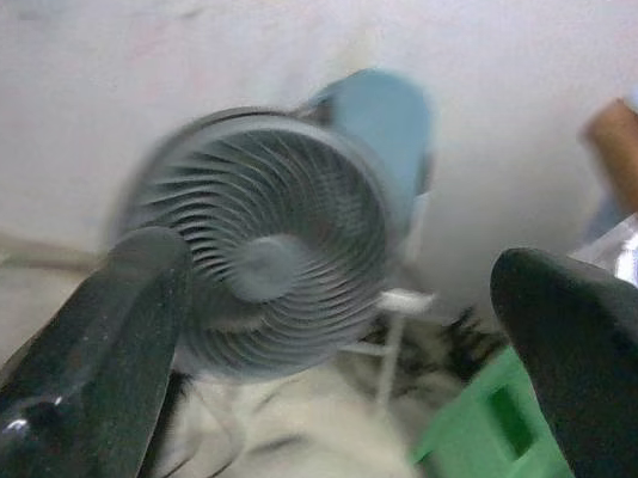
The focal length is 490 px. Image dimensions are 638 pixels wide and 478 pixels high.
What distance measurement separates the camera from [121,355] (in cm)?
6.4

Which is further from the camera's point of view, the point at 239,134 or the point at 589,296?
the point at 239,134

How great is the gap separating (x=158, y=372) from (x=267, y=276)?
37.4 centimetres

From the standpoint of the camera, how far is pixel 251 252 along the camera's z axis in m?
0.445

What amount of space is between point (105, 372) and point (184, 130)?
15.63 inches

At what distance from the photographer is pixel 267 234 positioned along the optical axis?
445 mm

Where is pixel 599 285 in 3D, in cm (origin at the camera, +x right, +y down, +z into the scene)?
(4.4, 0.7, 7.7)

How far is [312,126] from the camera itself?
429 mm

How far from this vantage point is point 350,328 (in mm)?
511

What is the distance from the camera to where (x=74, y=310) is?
0.214 feet

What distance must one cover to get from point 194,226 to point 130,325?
0.370m

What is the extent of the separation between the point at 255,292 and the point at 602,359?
406mm

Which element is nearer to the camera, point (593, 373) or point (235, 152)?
point (593, 373)

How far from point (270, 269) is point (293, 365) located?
0.371 ft

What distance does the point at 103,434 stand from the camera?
62mm

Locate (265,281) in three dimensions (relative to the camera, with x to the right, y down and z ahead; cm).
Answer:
(-5.0, 4.0, 45.9)

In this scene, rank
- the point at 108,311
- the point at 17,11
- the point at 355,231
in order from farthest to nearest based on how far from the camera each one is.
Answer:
the point at 17,11, the point at 355,231, the point at 108,311

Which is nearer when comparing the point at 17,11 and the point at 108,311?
the point at 108,311

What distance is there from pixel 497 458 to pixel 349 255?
0.732 metres

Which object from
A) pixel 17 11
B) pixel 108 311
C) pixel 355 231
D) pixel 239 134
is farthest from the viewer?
pixel 17 11

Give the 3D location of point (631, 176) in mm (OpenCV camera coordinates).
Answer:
(492, -99, 771)

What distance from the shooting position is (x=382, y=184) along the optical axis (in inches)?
18.61

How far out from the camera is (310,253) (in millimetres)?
469
